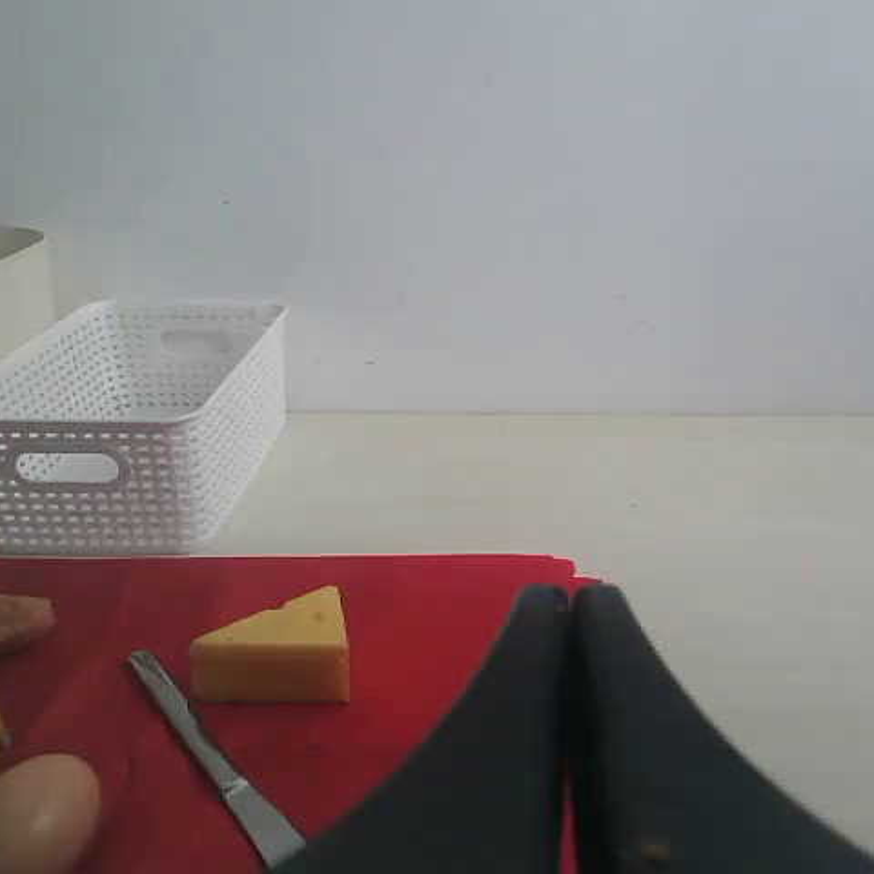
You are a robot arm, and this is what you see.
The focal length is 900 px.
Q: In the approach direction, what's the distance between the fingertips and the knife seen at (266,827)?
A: Close to 6.6 inches.
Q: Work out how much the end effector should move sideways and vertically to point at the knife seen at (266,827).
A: I'd say 4.4 inches to the left and 7.9 inches down.
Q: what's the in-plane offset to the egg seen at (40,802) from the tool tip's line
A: 7.1 inches to the left and 6.7 inches down in the tool frame.
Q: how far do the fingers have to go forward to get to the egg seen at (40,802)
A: About 5.9 inches.
